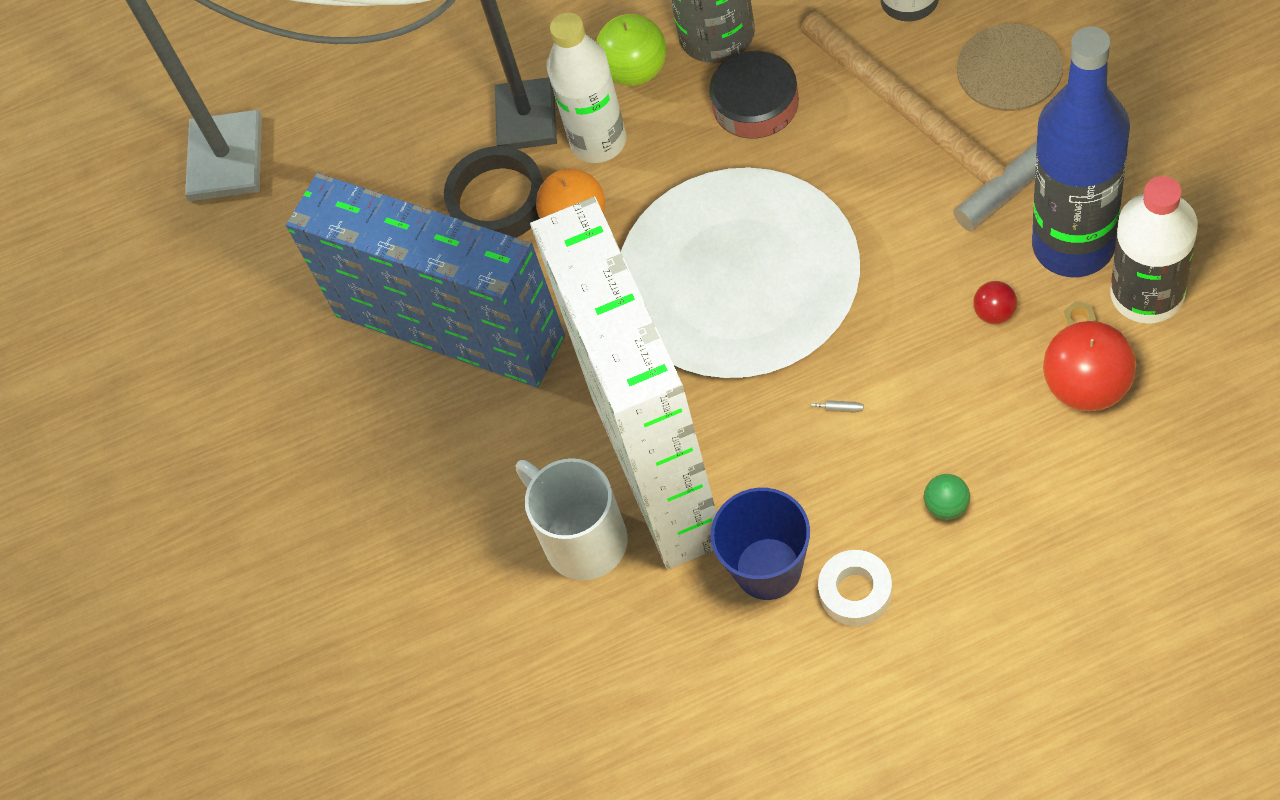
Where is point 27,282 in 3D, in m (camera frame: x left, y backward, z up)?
(0.609, -2.025, 0.117)

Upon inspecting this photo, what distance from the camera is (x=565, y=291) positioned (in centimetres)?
157.1

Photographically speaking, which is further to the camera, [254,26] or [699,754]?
[254,26]

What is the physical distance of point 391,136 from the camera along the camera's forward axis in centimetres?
204.4

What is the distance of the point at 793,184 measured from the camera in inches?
75.87

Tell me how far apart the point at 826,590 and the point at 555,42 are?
21.87 inches

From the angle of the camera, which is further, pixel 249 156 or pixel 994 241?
pixel 249 156

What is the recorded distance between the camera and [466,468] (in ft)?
6.096

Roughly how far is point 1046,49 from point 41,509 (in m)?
1.054

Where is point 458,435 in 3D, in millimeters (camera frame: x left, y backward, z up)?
(167, -1875, -33)

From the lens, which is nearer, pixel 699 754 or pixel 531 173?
pixel 699 754

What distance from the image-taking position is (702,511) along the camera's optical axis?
171.1 cm

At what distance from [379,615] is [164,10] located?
0.756m

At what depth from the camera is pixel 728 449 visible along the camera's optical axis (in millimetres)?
1829

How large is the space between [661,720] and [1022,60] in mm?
740

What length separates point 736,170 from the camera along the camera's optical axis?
1942 mm

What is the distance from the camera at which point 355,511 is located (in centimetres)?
185.4
